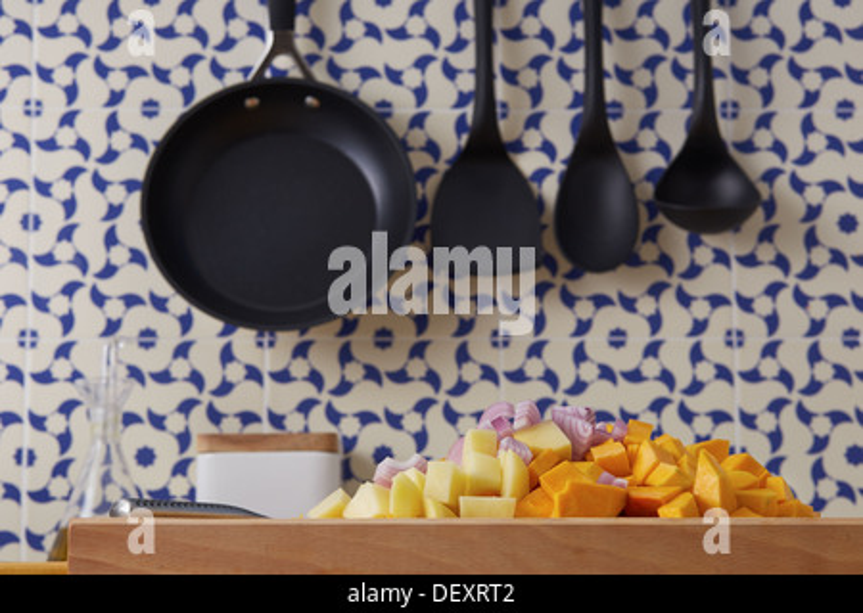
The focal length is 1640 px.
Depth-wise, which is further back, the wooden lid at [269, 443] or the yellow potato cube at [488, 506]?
The wooden lid
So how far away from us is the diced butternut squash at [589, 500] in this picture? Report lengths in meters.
0.8 m
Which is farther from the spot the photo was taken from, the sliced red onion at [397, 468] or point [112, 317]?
Point [112, 317]
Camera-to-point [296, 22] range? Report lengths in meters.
1.6 m
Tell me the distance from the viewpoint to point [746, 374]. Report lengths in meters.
1.6 m
